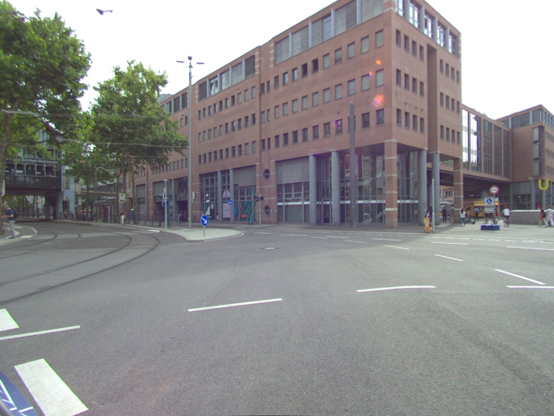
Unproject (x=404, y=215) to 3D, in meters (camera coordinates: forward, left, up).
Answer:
(36.11, -13.24, -0.77)

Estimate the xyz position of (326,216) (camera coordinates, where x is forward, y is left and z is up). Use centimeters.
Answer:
(3392, -480, -78)

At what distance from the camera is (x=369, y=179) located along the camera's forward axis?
31.8 metres

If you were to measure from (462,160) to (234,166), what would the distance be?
26.0 metres

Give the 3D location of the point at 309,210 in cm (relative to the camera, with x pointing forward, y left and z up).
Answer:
(3482, -323, -28)

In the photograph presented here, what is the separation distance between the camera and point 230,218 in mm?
43975

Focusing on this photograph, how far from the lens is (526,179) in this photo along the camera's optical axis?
66874 millimetres

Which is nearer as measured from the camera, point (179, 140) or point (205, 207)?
point (179, 140)

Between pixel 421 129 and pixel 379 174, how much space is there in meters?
5.49

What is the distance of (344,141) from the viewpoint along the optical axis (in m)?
31.0

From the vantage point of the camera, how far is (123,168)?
4483 centimetres

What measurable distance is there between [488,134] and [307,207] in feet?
184

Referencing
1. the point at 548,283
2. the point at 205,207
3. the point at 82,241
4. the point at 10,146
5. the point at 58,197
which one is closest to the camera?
the point at 548,283

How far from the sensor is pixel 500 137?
65.8 metres

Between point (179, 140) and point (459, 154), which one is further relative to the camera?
point (459, 154)

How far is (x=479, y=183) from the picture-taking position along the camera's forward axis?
63594mm

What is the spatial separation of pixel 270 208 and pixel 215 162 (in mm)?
12641

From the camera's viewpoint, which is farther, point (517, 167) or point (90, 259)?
point (517, 167)

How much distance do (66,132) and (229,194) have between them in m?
20.9

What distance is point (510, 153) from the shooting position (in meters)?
69.6

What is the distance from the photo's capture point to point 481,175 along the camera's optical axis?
5789cm

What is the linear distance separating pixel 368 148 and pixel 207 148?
25.6m

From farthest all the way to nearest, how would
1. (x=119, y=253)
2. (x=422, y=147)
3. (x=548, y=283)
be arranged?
(x=422, y=147)
(x=119, y=253)
(x=548, y=283)
